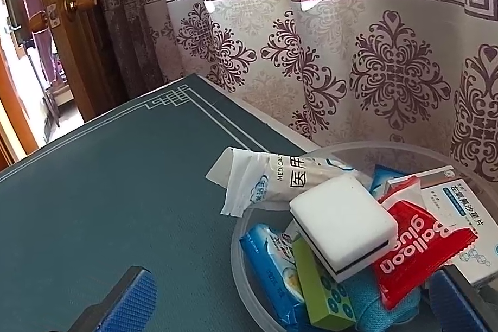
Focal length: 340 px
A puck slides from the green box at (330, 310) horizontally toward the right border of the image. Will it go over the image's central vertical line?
no
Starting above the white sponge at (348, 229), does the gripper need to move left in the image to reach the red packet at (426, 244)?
no
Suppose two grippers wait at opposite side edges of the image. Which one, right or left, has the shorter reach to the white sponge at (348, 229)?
right
